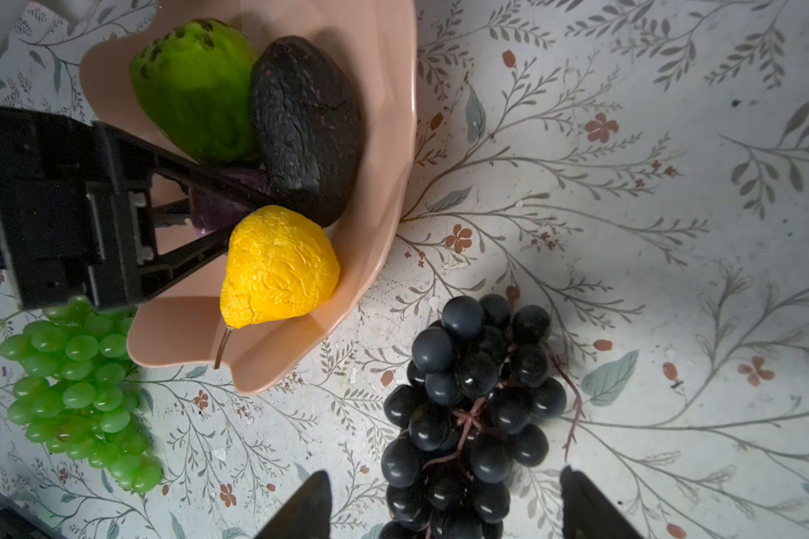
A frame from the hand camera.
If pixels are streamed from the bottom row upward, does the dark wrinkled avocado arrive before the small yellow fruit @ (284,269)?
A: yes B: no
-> B
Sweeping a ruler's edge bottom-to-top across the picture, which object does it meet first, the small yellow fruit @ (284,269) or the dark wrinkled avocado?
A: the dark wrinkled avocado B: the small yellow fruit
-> B
